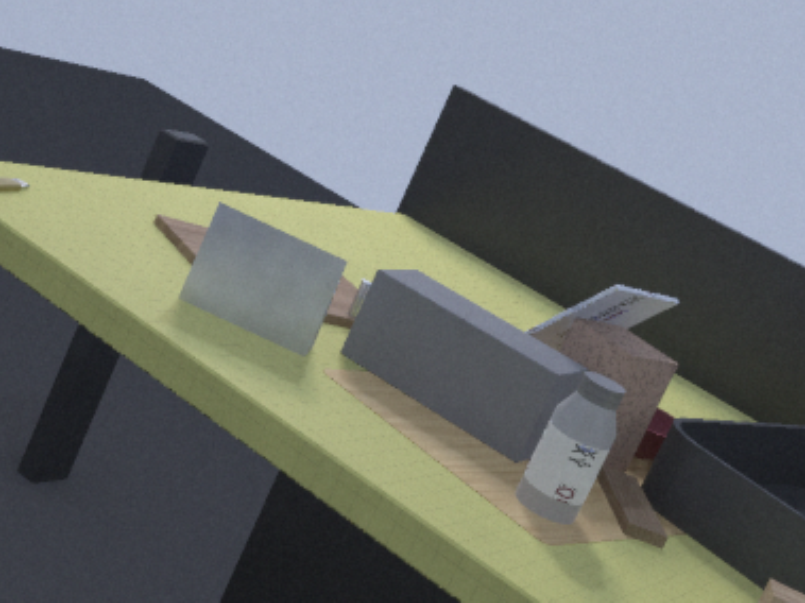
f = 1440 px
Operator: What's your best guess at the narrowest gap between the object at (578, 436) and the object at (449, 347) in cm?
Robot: about 4 cm
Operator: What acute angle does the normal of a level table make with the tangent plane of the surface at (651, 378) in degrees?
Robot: about 0°
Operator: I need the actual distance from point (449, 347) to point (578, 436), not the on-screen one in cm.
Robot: about 15 cm
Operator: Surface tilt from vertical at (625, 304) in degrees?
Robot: about 40°
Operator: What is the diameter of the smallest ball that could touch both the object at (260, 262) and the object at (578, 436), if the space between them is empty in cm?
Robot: about 19 cm
